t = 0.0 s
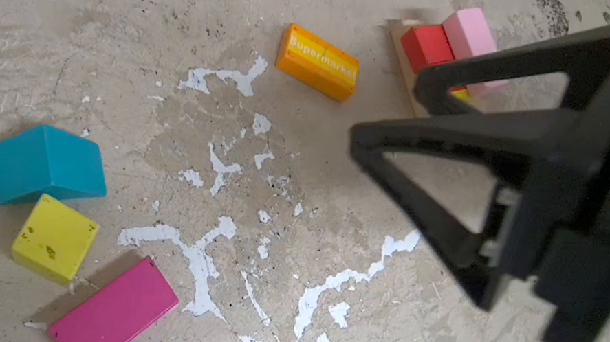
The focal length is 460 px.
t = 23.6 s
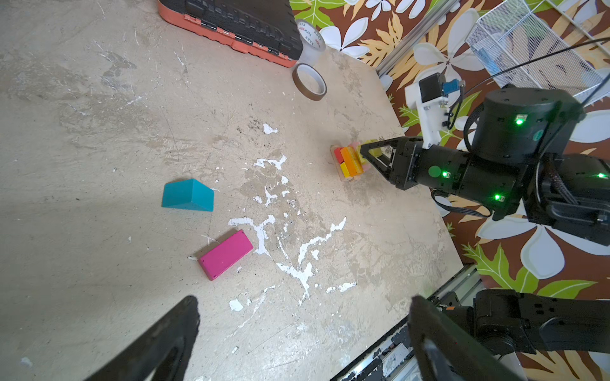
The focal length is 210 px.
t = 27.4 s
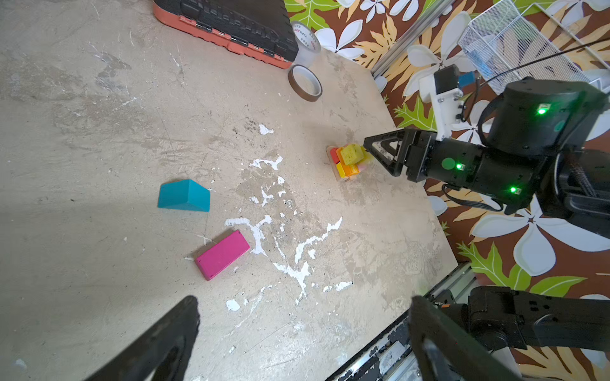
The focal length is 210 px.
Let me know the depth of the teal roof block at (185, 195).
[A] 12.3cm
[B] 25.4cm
B
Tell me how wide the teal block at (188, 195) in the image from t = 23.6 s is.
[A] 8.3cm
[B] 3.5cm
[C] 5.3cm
B
